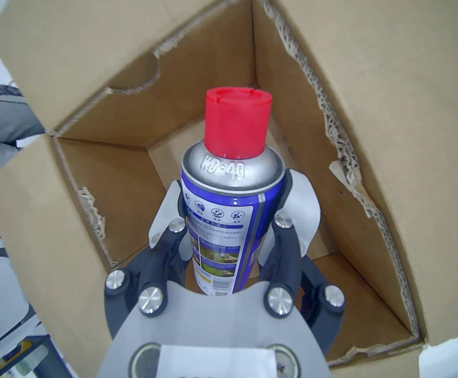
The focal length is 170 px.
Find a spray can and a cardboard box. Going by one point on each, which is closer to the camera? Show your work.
Spray can: pixel (233, 175), depth ≈ 8.6 cm
Cardboard box: pixel (116, 79), depth ≈ 14.2 cm
Comparison: 8.6 < 14.2
Closer to the camera: spray can
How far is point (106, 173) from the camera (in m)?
0.20
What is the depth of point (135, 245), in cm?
19.8
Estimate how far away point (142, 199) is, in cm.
24.0
